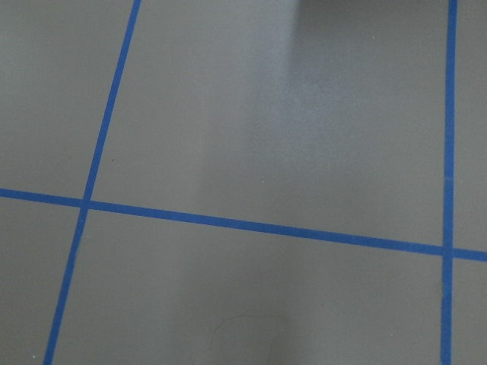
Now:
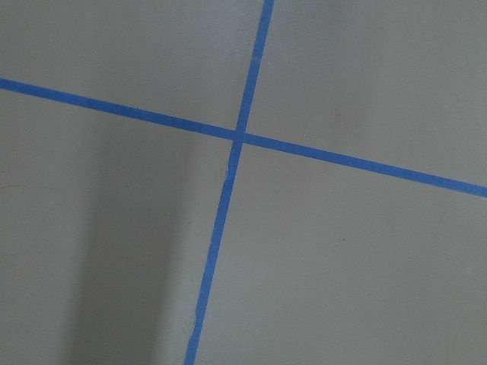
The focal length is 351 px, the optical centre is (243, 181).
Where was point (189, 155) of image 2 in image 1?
[400, 274]
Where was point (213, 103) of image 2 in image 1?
[414, 223]
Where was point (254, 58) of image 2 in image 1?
[445, 177]
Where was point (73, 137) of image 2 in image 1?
[288, 265]
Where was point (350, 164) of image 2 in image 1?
out of view
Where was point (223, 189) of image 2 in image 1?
[439, 306]
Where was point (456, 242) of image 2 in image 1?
out of view
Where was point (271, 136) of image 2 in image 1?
[477, 249]
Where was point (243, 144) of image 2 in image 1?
[451, 259]
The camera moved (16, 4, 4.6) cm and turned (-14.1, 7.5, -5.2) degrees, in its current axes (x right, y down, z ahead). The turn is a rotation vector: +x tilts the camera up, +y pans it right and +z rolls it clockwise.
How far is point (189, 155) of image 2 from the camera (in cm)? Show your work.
Match in image 1: (400, 274)
Lens distortion: small
Without the rotation = (400, 274) rotated by (14.1, -7.5, 5.2) degrees = (339, 194)
Shift in x = 339 - 189 = 150 px
Pixels from centre = 339 - 243 = 96 px
Depth = (focal length × move right - pixels from centre × move ahead) / shift = (351 × 16 - 96 × 4.6) / 150 = (5616 - 441.6) / 150 = 5174.4 / 150 = 34.5 cm
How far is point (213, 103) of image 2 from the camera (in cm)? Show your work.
Match in image 1: (414, 223)
Lens distortion: small
Without the rotation = (414, 223) rotated by (14.1, -7.5, 5.2) degrees = (359, 149)
Shift in x = 359 - 213 = 146 px
Pixels from centre = 359 - 243 = 116 px
Depth = (focal length × move right - pixels from centre × move ahead) / shift = (351 × 16 - 116 × 4.6) / 146 = (5616 - 533.6) / 146 = 5082.4 / 146 = 34.8 cm
